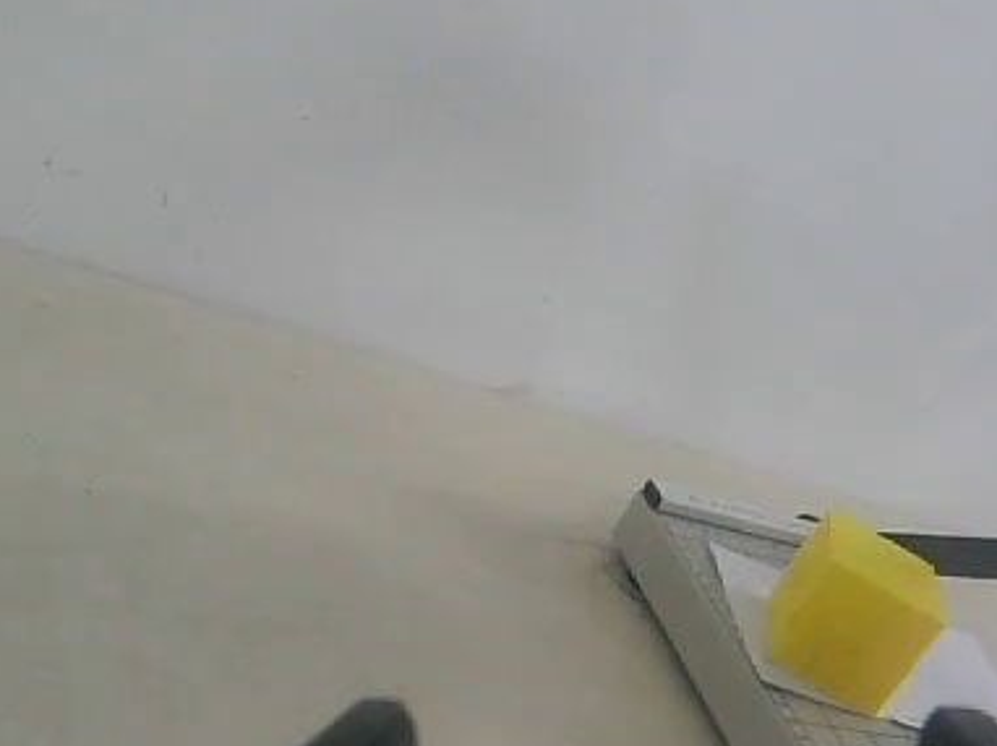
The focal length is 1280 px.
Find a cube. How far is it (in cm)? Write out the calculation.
Location: (859, 611)
Opposite edges: (811, 682), (899, 546)
Apparent size = √((899 − 811)² + (682 − 546)²) = 162 px
Actual size ≈ 7.8 cm
Distance from the camera = focal length × actual size ÷ apparent size = 1280 × 7.8 ÷ 162 = 61.6 cm
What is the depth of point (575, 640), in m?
0.583
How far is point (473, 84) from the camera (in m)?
0.659
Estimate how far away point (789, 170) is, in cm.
74.6
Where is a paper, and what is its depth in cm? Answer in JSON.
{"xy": [953, 674], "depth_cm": 67.4}
